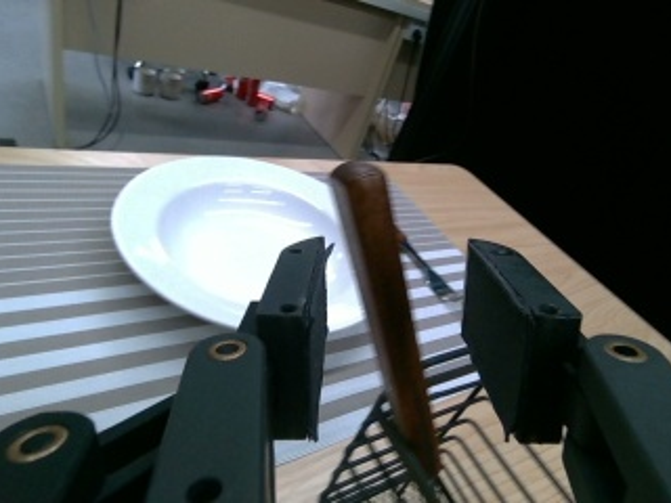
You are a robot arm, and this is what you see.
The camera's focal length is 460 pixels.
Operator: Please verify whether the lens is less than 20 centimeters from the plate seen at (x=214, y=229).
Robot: nope
